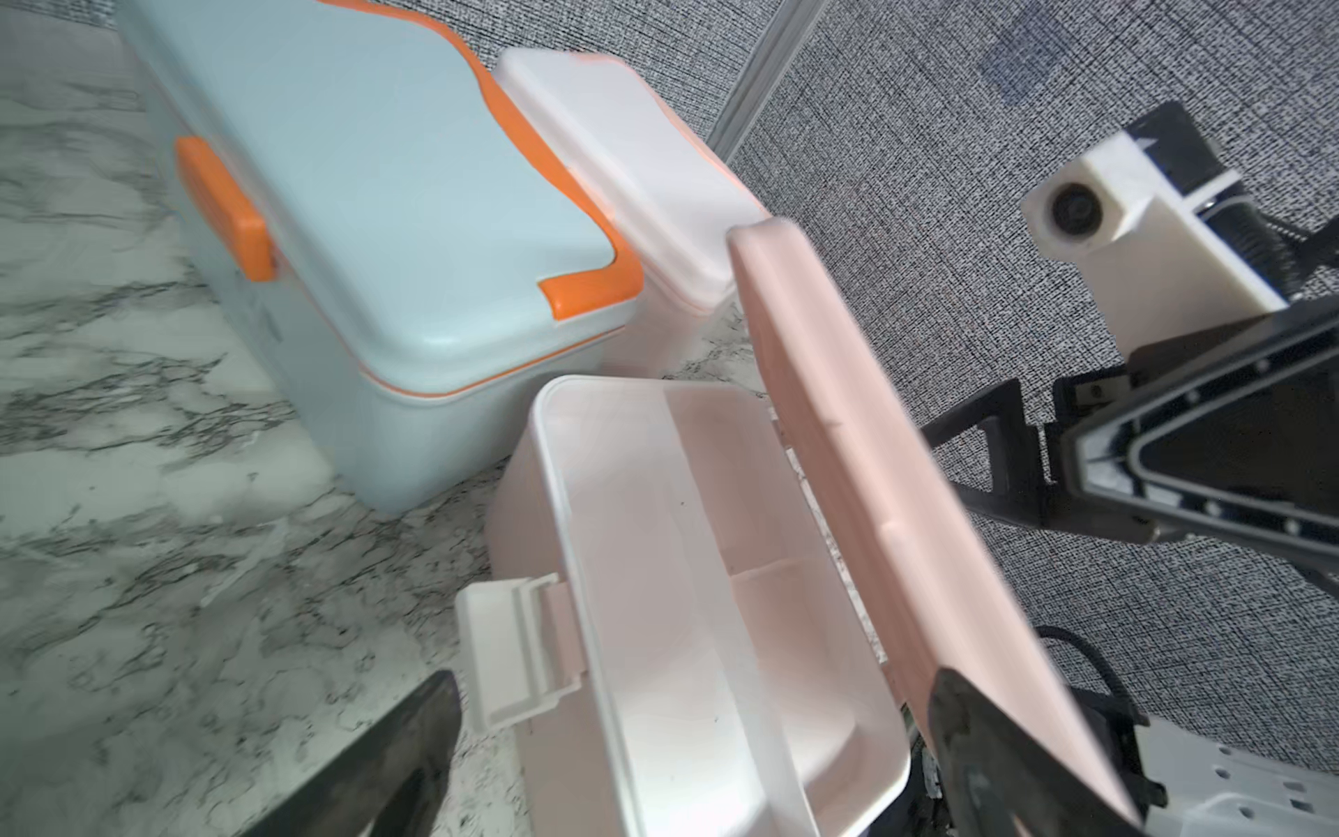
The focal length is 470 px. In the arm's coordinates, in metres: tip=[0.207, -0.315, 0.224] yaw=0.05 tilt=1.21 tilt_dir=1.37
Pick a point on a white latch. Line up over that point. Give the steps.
White latch: pixel (523, 667)
Where the gripper would land: (456, 770)
Offset right in the picture ≈ -0.009 m, ignoring height (the point only appears right of the landing spot because of the viewpoint)
Offset up in the picture ≈ 0.019 m
Picture right, in the arm's axes = (cos(yaw), sin(yaw)) = (cos(0.05), sin(0.05)) = (0.999, 0.050)
Picture up, in the arm's axes = (-sin(yaw), cos(yaw)) = (-0.050, 0.999)
Move = offset right × picture right + offset up × picture up = -0.009 × (0.999, 0.050) + 0.019 × (-0.050, 0.999) = (-0.010, 0.019) m
Target = tip + move = (0.207, -0.315) + (-0.010, 0.019) = (0.197, -0.296) m
Length of the move = √((-0.010)² + 0.019²) = 0.021 m
Already lined up (within 0.02 m)? 0.021 ≥ 0.02, so no
